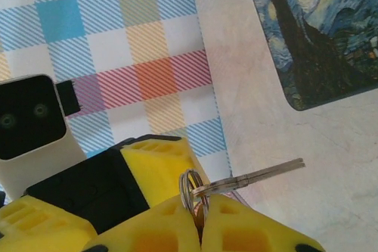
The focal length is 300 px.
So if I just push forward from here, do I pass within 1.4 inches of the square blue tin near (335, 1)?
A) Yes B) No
B
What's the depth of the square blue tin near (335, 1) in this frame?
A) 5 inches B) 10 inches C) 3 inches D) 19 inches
A
